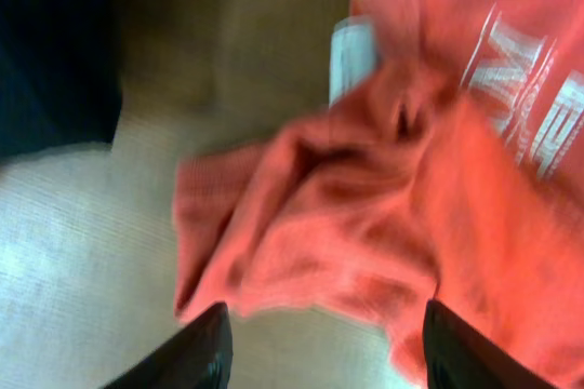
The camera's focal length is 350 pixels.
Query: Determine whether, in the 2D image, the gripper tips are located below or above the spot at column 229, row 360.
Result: Above
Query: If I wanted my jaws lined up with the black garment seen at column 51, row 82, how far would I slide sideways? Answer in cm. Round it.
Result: Left: 9 centimetres
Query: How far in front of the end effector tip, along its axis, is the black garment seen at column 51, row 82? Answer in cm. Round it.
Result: 5 centimetres
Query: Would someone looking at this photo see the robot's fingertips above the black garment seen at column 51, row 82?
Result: No
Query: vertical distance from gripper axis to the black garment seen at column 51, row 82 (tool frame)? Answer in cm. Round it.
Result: Up: 6 centimetres
